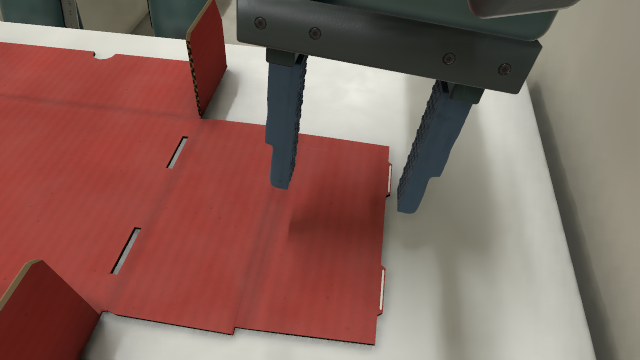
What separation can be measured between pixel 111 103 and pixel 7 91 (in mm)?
96

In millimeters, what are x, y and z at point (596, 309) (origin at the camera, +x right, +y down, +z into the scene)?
(163, 76, 232)

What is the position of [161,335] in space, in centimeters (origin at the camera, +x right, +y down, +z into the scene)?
(-8.7, 8.5, 21.6)

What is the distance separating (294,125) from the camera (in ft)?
0.624

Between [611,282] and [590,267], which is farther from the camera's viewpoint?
[590,267]

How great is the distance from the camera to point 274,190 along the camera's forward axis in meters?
0.274

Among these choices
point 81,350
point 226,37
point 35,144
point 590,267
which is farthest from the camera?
point 226,37

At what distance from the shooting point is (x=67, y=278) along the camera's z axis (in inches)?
9.17

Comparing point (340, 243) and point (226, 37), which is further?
point (226, 37)

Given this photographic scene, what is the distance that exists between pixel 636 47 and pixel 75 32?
47.2 centimetres

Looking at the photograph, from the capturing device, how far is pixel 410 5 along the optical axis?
134mm

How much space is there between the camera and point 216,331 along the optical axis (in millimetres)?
214

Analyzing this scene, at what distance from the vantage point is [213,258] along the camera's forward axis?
241 millimetres

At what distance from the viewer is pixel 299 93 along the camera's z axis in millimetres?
180

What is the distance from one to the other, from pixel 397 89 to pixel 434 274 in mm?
175

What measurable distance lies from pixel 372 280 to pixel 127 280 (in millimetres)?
145

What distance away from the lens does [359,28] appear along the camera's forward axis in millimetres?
143

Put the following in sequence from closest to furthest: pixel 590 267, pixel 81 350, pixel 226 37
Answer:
pixel 81 350, pixel 590 267, pixel 226 37

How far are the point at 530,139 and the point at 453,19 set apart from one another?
212mm

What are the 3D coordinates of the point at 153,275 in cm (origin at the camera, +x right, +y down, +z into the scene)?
(-9.9, 5.7, 23.4)

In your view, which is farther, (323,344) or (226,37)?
(226,37)

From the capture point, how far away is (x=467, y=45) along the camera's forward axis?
141 mm

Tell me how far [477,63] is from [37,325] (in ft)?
0.688
